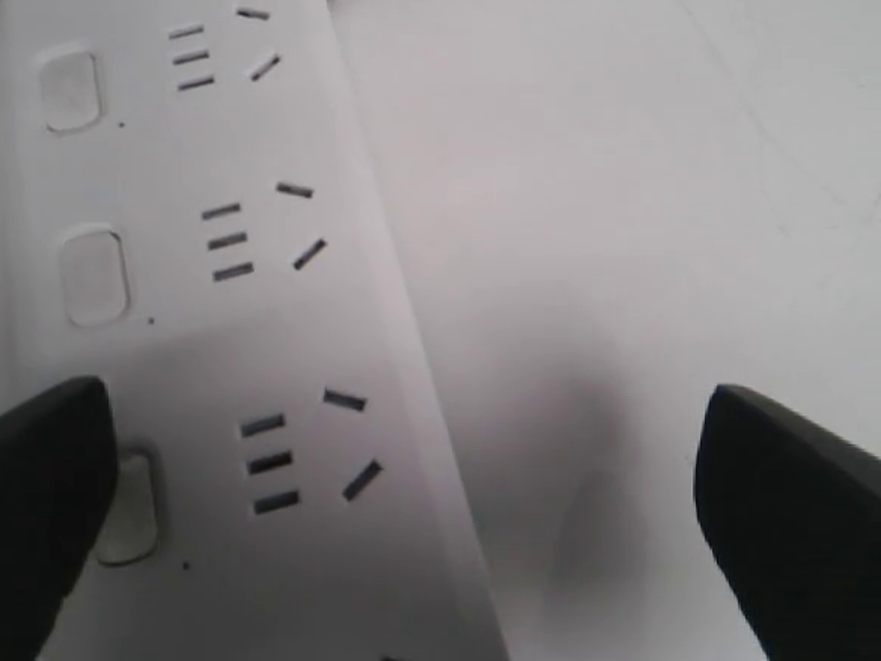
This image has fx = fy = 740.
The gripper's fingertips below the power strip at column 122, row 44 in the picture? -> Yes.
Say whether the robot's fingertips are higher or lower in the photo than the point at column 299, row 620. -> Higher.
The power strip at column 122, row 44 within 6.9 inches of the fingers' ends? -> Yes.
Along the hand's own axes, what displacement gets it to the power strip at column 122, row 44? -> Left by 2.1 inches, up by 2.5 inches, forward by 1.9 inches.
